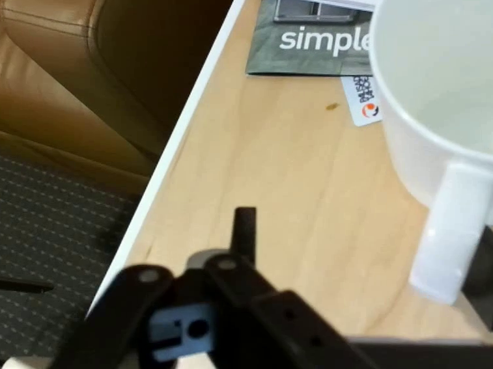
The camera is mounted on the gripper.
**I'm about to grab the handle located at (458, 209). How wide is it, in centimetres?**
The handle located at (458, 209) measures 1.6 cm across.

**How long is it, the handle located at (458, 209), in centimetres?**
The physical length of the handle located at (458, 209) comes to roughly 4.1 cm.

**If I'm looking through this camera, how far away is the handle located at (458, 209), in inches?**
The z-distance from the camera to the handle located at (458, 209) is 5.5 in.

